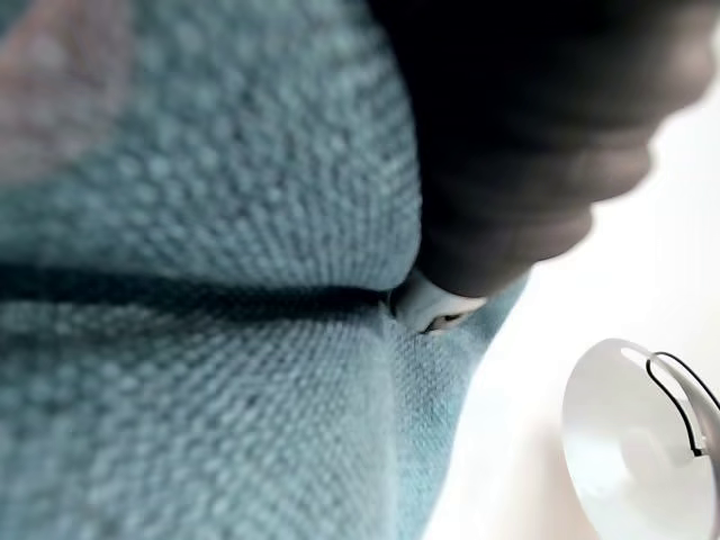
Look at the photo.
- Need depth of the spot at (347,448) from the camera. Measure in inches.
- around 3 inches
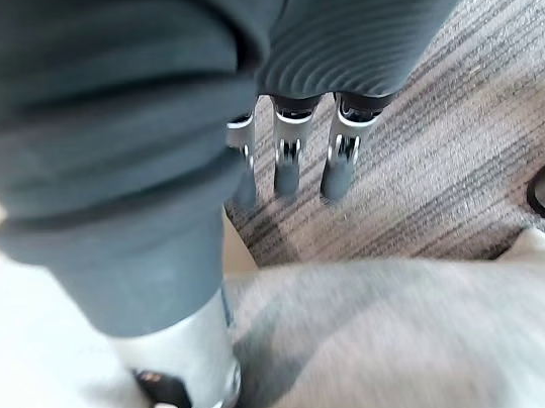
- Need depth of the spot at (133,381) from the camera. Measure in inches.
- around 3 inches
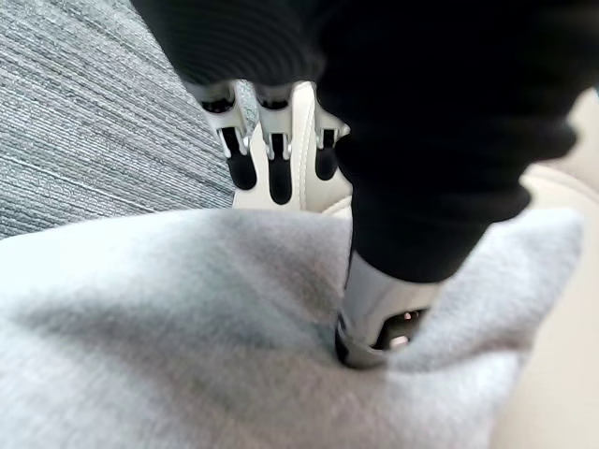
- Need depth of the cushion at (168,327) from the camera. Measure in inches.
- around 4 inches
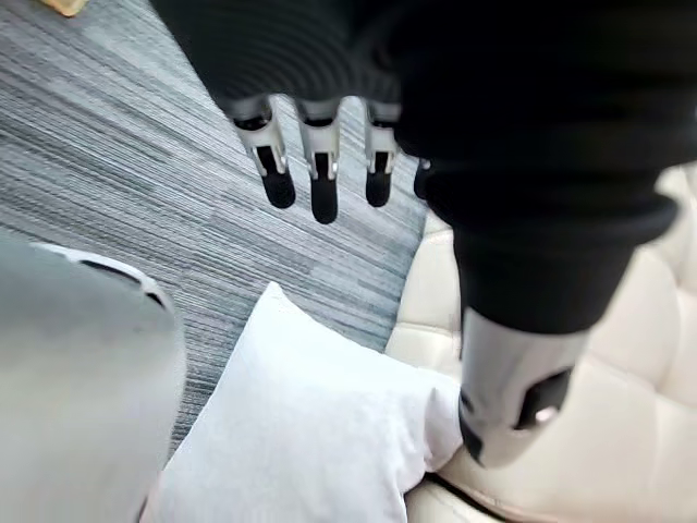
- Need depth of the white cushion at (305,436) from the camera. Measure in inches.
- around 15 inches
